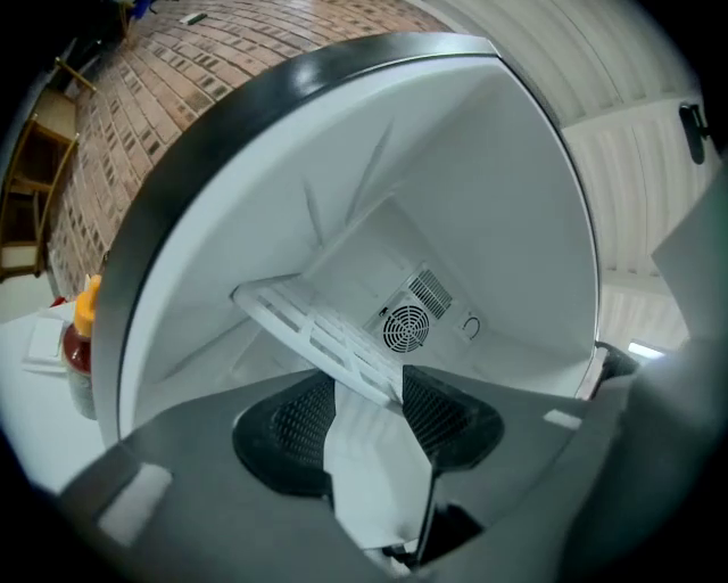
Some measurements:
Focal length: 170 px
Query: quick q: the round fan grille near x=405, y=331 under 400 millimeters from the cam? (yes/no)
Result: yes
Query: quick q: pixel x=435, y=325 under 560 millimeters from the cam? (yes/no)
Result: yes
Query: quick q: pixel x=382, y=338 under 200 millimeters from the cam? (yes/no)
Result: no
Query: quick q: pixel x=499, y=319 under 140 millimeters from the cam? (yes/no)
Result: no
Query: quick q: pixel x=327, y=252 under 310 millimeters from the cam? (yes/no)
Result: yes
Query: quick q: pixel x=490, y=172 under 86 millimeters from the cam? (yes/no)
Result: no
